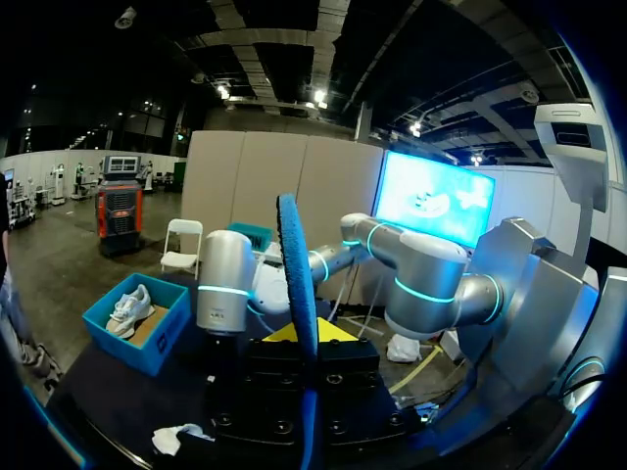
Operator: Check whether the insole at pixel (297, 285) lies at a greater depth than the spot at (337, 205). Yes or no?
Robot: No
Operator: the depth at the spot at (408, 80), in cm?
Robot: 311.7 centimeters
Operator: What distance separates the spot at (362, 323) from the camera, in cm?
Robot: 220.1 centimeters
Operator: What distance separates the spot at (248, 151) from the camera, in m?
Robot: 2.162 meters
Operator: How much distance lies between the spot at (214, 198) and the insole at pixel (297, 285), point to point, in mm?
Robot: 2585 millimeters
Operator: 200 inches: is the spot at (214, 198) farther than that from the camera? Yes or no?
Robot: No
